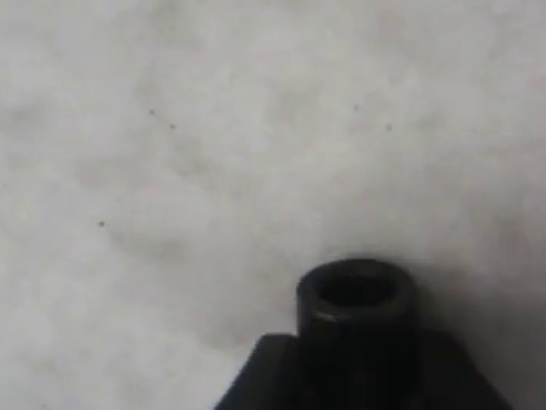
range to the surface at (485, 353) (centimetres) ... 11.7
the surface at (345, 25) distance to camera (centimetres) ... 10.5
depth of the surface at (411, 120) (centimetres) ... 10.7
spatial distance the surface at (217, 109) to the surface at (532, 260) (centimetres) ... 5.4
distance camera to the surface at (92, 111) (centimetres) ... 12.9
distance from camera to the surface at (74, 23) (centimetres) ... 12.3
